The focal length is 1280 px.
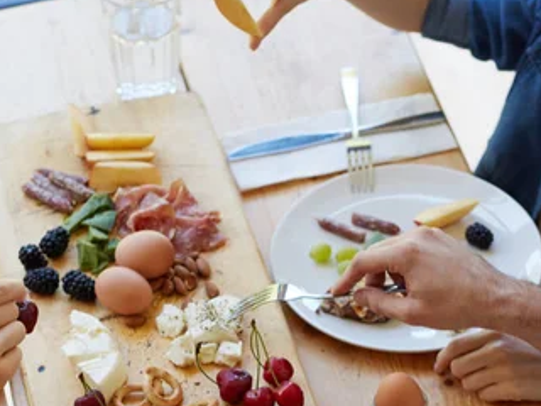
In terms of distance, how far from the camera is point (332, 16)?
2508 mm

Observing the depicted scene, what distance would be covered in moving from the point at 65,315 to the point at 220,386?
11.0 inches

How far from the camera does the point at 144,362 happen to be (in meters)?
1.78

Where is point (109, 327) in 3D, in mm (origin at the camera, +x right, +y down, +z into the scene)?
(-231, 178, 1833)

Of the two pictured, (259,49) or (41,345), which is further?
(259,49)

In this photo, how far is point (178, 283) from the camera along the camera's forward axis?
6.15ft

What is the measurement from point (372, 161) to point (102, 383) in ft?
2.27

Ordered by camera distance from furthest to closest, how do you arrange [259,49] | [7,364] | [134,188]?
[259,49] → [134,188] → [7,364]

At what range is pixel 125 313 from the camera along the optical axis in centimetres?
184

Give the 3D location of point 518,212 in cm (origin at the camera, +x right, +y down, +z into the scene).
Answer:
(40, 2, 209)

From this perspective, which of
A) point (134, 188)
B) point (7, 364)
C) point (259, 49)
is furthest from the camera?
point (259, 49)

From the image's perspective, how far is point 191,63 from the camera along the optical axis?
2393 millimetres

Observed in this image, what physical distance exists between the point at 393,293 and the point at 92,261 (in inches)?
17.8

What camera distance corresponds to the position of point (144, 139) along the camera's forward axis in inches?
83.3

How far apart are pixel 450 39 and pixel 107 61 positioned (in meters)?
0.63

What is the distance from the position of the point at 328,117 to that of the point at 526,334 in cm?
65

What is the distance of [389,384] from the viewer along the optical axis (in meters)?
1.68

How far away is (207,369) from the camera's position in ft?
5.81

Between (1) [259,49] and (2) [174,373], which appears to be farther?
(1) [259,49]

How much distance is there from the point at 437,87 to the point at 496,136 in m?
1.39

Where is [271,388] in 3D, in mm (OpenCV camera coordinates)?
(1, 250, 1735)

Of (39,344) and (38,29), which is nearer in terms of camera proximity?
(39,344)

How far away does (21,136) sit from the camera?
2.15 meters
